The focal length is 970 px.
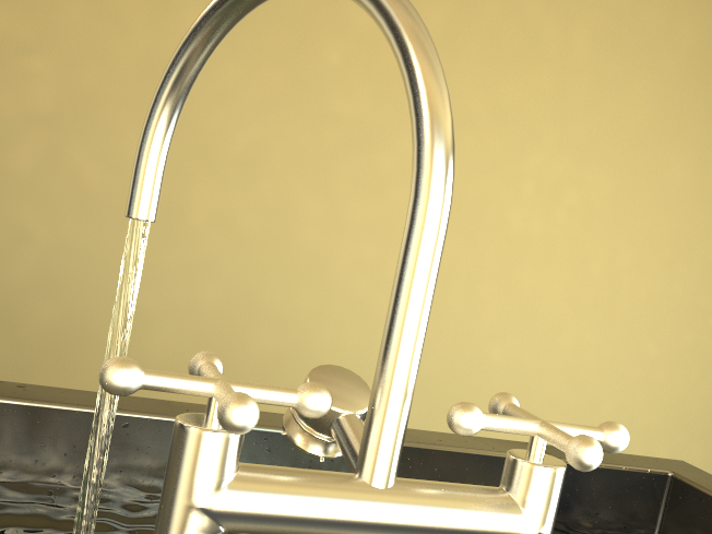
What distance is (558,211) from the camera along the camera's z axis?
13.7 ft

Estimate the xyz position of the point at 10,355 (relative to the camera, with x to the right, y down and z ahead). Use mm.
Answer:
(-1246, 321, 3581)

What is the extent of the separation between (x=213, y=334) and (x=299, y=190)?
25.8 inches

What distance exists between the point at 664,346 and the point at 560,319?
0.58 m

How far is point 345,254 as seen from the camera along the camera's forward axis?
3.92 metres

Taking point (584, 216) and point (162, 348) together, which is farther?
point (584, 216)

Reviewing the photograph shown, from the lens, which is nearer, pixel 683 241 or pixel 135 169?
pixel 135 169

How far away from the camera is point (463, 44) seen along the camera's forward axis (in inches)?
156

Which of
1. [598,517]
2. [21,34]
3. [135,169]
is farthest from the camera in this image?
[21,34]

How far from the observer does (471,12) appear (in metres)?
3.96

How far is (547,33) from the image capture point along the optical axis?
407 cm

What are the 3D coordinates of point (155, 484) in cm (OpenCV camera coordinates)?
(-28, 30, 136)

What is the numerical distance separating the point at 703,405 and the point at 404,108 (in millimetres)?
2061

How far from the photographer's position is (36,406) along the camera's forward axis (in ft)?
4.28

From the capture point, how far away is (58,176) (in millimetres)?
3562

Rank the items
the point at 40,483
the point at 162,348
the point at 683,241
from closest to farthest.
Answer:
the point at 40,483 < the point at 162,348 < the point at 683,241

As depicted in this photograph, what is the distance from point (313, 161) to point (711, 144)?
1888mm

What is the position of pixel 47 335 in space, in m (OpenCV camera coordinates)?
(-1.12, 0.25, 3.61)

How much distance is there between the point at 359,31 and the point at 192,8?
645mm

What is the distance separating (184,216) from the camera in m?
3.71

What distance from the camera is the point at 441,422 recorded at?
4.13 meters

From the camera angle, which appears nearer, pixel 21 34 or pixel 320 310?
pixel 21 34

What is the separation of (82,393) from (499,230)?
9.58 ft
